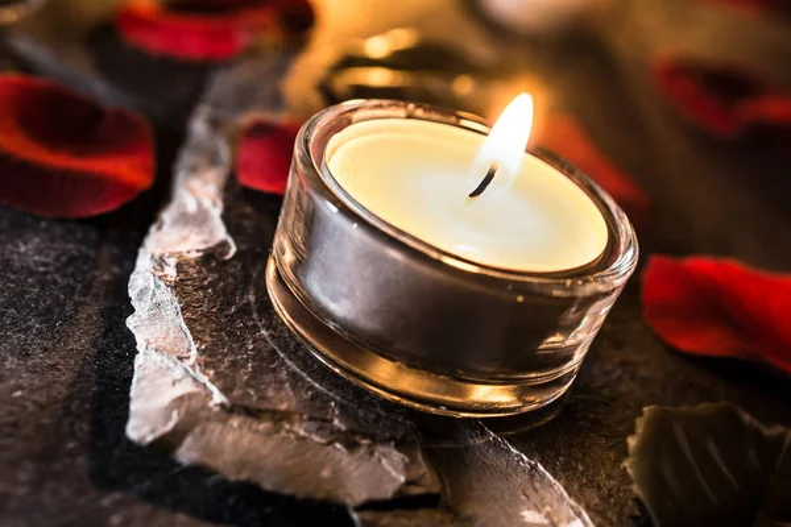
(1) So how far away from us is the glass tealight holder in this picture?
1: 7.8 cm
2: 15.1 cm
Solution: 2
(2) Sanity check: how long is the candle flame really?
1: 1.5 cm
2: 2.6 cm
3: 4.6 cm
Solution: 1
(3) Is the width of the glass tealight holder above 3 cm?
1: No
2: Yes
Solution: 2
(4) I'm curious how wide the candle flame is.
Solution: 0.6 cm
